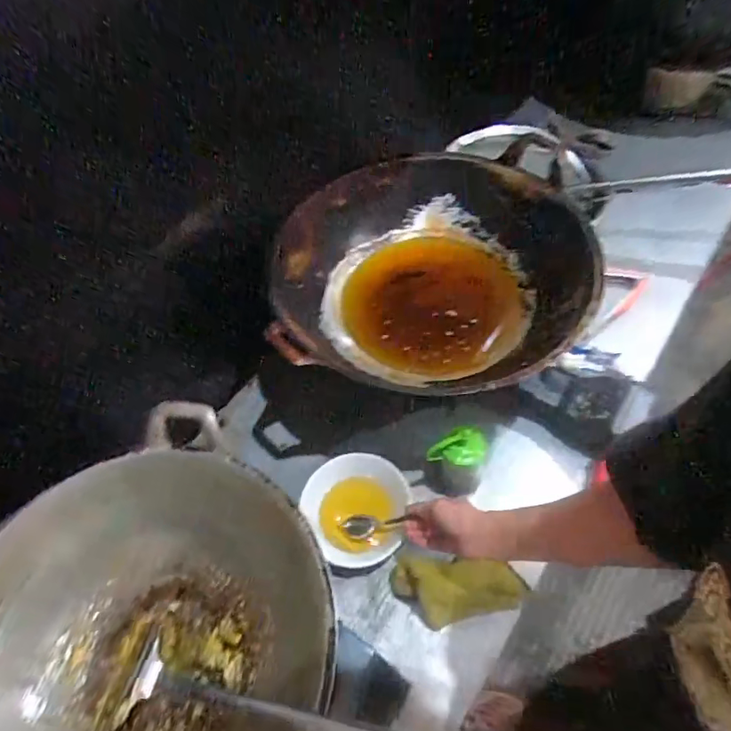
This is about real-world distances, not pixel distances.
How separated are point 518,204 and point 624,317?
0.339 meters

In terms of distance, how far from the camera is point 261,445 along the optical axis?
86.3cm

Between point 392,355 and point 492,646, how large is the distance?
0.415 meters

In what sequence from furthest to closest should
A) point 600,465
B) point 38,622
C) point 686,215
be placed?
1. point 686,215
2. point 600,465
3. point 38,622

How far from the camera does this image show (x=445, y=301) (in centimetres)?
81.8

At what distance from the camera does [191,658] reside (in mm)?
565

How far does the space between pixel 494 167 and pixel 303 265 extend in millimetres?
339

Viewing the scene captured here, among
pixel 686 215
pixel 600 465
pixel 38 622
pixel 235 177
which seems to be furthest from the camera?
pixel 686 215

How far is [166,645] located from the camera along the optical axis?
22.23 inches

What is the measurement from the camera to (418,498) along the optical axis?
779mm

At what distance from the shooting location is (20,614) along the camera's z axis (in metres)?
0.530

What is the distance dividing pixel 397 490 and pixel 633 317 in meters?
0.608

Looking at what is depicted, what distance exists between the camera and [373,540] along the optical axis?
0.739 metres

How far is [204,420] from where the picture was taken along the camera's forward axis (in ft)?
1.860

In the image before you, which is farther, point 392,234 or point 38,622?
point 392,234

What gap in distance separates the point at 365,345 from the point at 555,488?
39.4 cm

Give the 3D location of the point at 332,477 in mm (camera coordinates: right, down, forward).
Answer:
(-48, 161, 749)

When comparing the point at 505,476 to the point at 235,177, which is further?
the point at 505,476

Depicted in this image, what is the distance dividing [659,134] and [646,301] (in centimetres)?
41.4

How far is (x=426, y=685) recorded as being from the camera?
0.662 meters

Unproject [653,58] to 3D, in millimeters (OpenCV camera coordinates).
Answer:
(528, -564, 952)

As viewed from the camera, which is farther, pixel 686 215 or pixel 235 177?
pixel 686 215

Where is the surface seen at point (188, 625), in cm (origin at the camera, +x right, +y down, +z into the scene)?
(-19.8, 29.0, 57.9)
